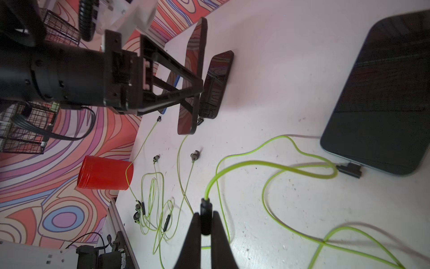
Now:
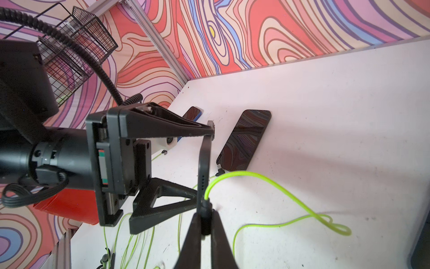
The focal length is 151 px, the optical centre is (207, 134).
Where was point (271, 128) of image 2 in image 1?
[235, 68]
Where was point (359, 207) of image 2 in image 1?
[296, 113]
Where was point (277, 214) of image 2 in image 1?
[240, 139]
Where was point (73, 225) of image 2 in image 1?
[113, 195]
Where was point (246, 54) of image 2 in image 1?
out of view
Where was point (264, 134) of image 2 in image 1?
[229, 76]
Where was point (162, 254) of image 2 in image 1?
[171, 192]
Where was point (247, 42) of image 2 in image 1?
out of view
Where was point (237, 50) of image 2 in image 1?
out of view
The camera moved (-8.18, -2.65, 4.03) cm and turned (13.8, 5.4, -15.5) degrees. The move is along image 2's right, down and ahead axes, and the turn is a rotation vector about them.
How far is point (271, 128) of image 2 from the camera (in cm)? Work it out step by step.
Match in image 1: (235, 68)
Lens distortion: small, but non-square pixels can throw off triangulation
Depth by eye: about 31.5 cm
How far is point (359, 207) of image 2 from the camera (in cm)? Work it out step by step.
Match in image 1: (296, 113)
Lens distortion: small, but non-square pixels can throw off triangulation
Depth by eye: about 18.2 cm
